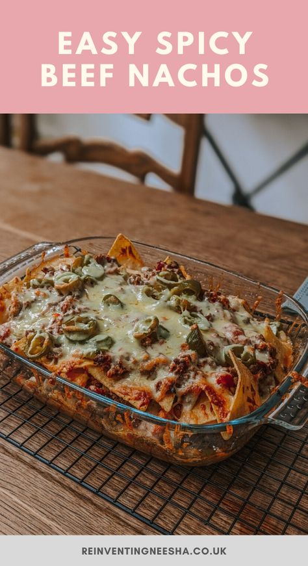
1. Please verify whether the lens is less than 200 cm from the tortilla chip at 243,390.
yes
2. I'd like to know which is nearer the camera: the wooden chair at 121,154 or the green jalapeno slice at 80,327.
green jalapeno slice
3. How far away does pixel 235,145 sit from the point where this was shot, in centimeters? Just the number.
188.4
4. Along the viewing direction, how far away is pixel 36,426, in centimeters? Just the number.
79.7
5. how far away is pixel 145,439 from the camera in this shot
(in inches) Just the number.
29.5
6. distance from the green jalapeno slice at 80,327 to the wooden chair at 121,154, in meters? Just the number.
1.014
